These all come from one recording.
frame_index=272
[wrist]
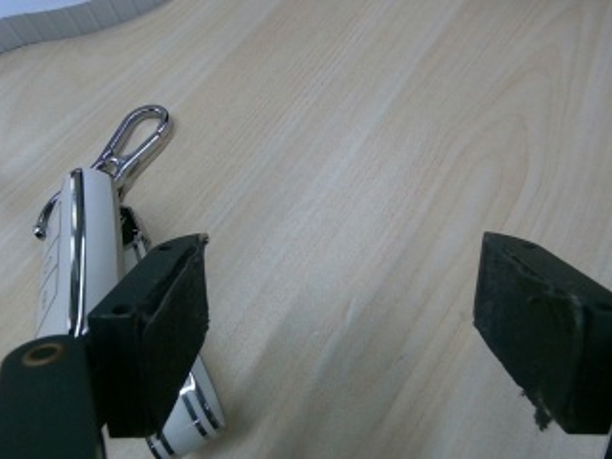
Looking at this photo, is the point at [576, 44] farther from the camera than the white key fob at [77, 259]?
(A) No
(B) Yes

(B) Yes

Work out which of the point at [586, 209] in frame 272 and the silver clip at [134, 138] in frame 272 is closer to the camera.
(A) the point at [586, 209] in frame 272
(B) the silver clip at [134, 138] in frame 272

(A) the point at [586, 209] in frame 272

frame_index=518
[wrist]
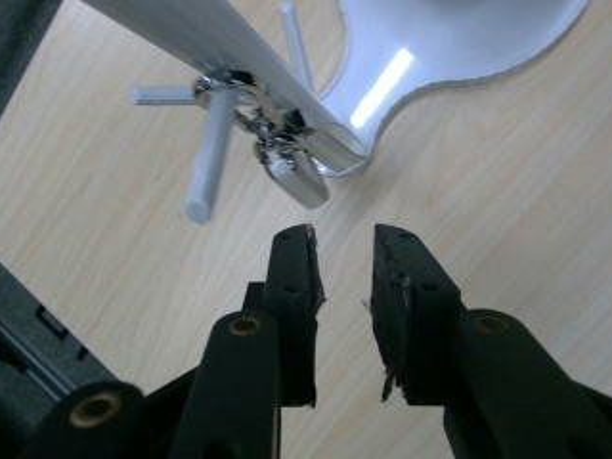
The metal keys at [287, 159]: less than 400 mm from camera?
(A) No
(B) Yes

(B) Yes

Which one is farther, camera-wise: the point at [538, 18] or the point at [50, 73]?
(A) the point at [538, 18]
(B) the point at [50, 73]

(B) the point at [50, 73]

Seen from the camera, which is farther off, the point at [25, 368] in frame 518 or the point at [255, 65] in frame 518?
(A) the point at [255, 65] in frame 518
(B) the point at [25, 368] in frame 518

(B) the point at [25, 368] in frame 518

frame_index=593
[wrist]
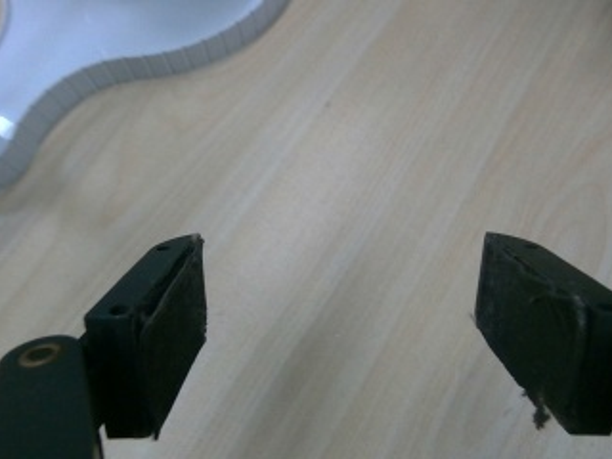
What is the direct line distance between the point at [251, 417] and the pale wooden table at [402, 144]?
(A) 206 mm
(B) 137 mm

(B) 137 mm

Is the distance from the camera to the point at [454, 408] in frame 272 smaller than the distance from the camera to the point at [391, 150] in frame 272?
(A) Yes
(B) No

(A) Yes

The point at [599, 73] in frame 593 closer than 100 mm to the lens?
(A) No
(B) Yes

(A) No

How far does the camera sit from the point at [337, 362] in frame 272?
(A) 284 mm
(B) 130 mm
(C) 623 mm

(B) 130 mm

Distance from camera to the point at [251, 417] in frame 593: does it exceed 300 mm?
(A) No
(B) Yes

(A) No

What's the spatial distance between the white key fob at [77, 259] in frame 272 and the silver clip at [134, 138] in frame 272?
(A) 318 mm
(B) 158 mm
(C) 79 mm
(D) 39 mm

(C) 79 mm

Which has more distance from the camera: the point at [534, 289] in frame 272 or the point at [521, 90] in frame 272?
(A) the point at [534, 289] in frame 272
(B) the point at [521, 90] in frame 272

(B) the point at [521, 90] in frame 272

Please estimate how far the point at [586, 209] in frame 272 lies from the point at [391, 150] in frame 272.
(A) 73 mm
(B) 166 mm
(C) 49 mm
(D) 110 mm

(A) 73 mm

